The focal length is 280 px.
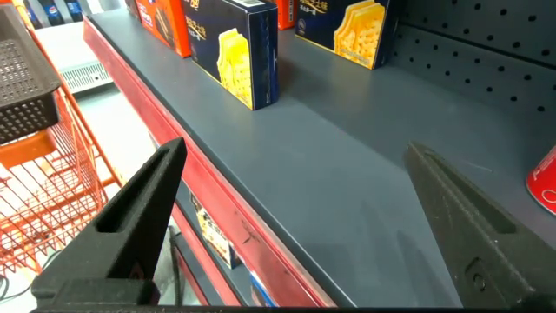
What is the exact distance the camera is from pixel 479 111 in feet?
1.120

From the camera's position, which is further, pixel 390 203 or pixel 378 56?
pixel 378 56

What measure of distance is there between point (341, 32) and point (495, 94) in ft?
0.695

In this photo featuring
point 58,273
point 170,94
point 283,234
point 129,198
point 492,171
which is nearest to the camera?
point 58,273

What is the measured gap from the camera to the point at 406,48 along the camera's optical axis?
39.6cm

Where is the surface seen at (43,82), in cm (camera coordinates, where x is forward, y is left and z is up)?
(45.9, 38.2, 11.4)

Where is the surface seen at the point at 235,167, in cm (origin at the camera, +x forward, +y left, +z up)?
(27.4, 4.1, -1.4)

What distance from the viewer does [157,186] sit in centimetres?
9.2

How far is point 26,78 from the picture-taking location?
18.22 inches

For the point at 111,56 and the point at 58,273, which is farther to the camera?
the point at 111,56

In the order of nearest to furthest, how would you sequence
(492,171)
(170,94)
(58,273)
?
1. (58,273)
2. (492,171)
3. (170,94)

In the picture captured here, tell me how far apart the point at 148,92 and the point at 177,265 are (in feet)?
2.803

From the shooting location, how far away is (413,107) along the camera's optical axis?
34.6cm

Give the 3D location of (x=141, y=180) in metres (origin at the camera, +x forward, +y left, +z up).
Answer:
(0.093, 0.045, -0.009)

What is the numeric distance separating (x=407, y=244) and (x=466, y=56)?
25.9 cm

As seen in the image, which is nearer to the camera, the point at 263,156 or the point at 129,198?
the point at 129,198

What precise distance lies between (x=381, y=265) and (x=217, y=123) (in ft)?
0.705

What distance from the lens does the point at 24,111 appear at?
435 mm

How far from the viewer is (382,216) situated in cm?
23.8

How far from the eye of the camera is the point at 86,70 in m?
1.661

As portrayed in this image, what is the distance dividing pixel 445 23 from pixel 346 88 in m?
0.139

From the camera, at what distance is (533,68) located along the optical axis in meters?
0.304
